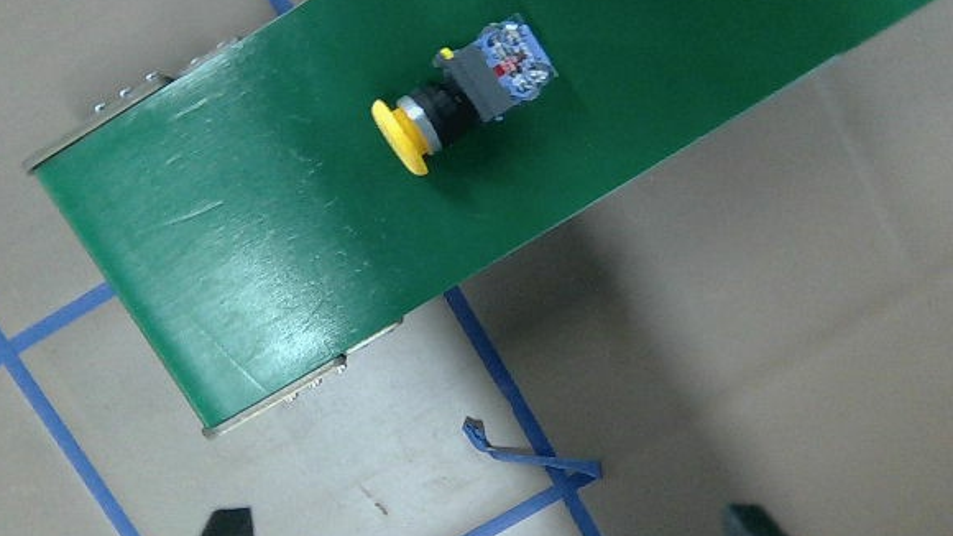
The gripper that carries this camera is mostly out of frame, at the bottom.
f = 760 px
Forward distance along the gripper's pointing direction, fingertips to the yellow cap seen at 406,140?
around 18.0 centimeters
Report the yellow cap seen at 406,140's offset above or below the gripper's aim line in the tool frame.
8.3 centimeters up
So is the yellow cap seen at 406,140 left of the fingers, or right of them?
left
